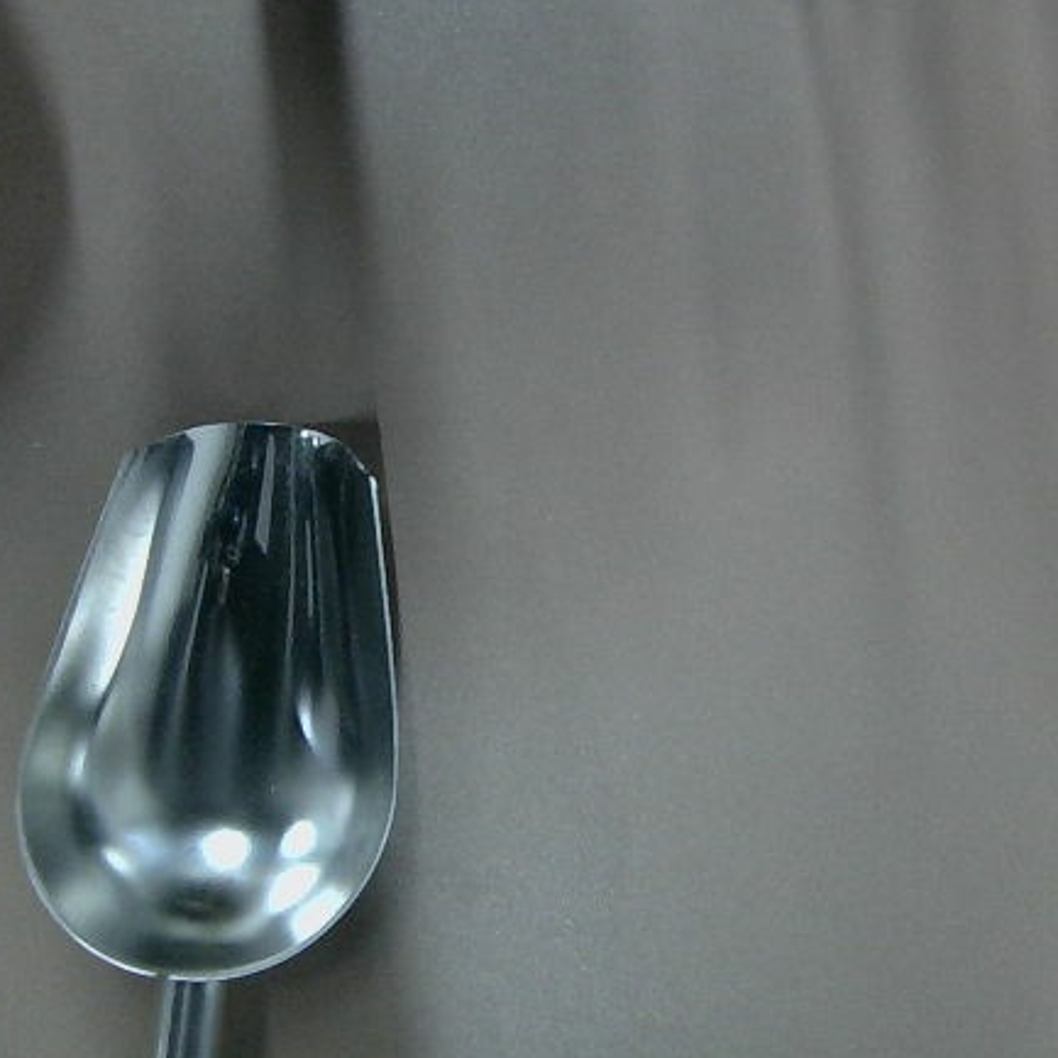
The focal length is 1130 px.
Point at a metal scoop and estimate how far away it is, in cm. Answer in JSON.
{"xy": [206, 775], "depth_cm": 29.9}
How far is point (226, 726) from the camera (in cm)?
30.2
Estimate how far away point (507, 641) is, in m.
0.34
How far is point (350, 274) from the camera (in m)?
0.33
